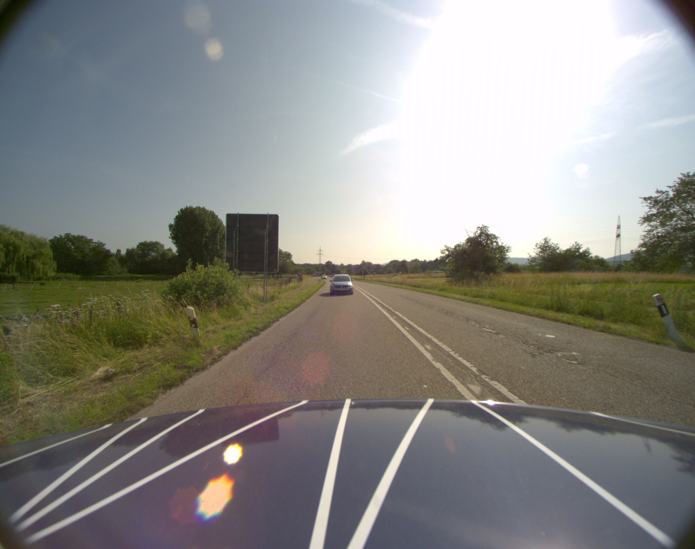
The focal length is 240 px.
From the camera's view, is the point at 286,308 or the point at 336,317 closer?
the point at 336,317

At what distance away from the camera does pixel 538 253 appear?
59.4m

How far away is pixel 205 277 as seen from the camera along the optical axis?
33.2 feet

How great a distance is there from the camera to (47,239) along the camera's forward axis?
196 ft

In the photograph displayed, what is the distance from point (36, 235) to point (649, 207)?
122 meters

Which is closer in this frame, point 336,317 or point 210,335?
point 210,335

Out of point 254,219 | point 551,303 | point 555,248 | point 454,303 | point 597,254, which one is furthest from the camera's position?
point 597,254

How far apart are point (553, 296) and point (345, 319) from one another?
816cm

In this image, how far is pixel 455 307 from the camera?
36.8ft

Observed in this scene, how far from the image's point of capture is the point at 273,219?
47.1 ft

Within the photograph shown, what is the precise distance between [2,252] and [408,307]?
84902 millimetres

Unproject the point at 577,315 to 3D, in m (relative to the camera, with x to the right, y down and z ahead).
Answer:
(7.88, 1.31, 8.40)

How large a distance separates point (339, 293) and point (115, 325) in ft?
43.8

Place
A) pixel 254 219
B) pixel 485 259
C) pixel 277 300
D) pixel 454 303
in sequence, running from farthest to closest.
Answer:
pixel 485 259 > pixel 277 300 > pixel 254 219 > pixel 454 303

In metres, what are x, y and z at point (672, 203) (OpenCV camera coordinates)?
(43.85, -10.05, 33.07)

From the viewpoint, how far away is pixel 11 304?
2494 cm

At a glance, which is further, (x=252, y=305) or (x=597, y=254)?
(x=597, y=254)

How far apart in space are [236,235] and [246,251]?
3.60 ft

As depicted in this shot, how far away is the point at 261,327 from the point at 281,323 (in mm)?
1258

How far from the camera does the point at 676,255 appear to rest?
31266 millimetres

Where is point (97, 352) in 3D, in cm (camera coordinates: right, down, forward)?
(-521, 156, 505)

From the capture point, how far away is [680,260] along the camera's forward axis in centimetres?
3308

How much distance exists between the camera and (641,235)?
37923mm
